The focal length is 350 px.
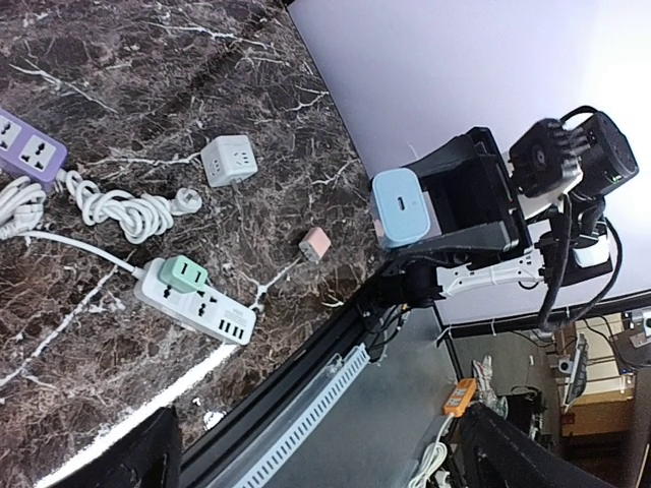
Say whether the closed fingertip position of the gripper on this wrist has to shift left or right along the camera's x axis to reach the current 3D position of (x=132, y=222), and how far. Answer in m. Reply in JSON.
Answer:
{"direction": "left", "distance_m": 0.207}

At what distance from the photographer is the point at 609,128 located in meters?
0.200

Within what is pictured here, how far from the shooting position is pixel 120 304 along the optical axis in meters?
0.353

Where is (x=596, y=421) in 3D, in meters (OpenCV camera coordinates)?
(4.079, 2.571, 3.492)

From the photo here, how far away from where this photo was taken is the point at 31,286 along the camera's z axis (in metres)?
0.279

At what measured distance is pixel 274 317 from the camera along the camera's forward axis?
1.688ft

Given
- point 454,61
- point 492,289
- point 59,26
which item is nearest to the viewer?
point 59,26

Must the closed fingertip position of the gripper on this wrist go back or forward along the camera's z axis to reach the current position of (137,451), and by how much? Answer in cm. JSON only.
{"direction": "back", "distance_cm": 2.8}

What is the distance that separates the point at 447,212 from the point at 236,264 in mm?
316

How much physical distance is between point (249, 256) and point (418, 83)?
551mm

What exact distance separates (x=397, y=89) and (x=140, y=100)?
573mm

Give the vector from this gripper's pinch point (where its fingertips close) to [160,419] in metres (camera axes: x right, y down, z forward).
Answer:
(-0.045, -0.007, -0.012)

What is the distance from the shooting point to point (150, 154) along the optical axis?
0.418 meters

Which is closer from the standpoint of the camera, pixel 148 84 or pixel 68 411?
pixel 68 411

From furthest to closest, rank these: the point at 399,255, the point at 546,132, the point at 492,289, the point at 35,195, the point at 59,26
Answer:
the point at 492,289 → the point at 59,26 → the point at 35,195 → the point at 399,255 → the point at 546,132

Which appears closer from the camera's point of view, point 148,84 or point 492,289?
point 148,84

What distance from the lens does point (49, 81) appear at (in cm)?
31.8

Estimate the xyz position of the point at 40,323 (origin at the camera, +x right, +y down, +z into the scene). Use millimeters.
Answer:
(-288, 82, 278)

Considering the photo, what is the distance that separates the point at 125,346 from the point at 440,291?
20.24 inches

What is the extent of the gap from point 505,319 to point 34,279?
3.127ft

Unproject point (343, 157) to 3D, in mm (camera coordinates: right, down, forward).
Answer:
(58, -193, 750)

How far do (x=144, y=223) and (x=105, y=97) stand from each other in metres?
0.195

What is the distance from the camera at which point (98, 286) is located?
33.8 centimetres

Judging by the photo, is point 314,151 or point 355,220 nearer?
point 314,151

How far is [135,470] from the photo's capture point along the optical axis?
0.202ft

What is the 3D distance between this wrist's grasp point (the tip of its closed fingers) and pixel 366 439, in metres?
0.606

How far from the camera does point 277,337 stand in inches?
20.07
